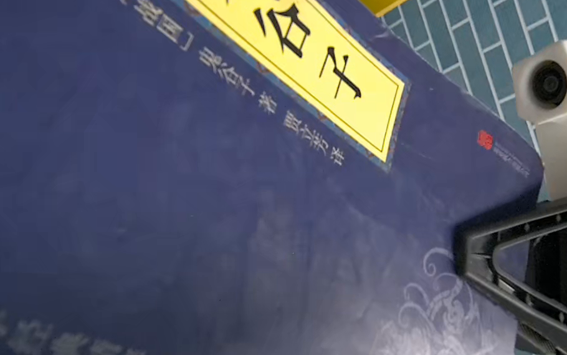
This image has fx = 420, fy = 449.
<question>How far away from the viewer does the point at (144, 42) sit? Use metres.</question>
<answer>Around 0.110 metres.</answer>
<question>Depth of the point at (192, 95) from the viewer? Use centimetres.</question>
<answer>That's 11.2 centimetres.</answer>
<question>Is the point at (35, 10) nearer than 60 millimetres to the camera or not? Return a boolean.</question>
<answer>false</answer>
